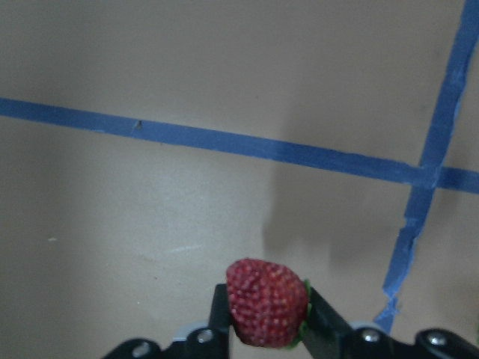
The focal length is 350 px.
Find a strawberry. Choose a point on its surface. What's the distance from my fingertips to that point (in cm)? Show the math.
Where the fingertips would meet: at (267, 305), depth ≈ 16.0 cm
Strawberry: at (268, 299), depth ≈ 12.8 cm
Forward = object depth − fingertip depth = 12.8 − 16.0 = -3.2 cm
Right of the fingertips ≈ -0.2 cm
Down from the fingertips ≈ -1.4 cm
Total distance = √(forward² + right² + down²) = √((-3.2)² + (-0.2)² + (-1.4)²) = 3.5 cm
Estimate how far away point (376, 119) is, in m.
0.152
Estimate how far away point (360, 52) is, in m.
0.146
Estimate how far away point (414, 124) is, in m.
0.150
